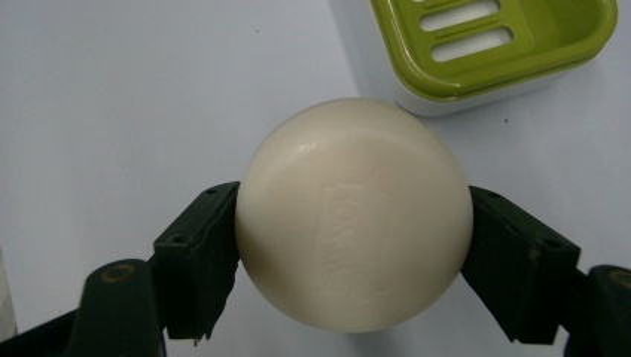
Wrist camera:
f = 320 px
> Hey, how wide's the round cream soap bar? Report lengths in mm.
Roughly 58 millimeters.
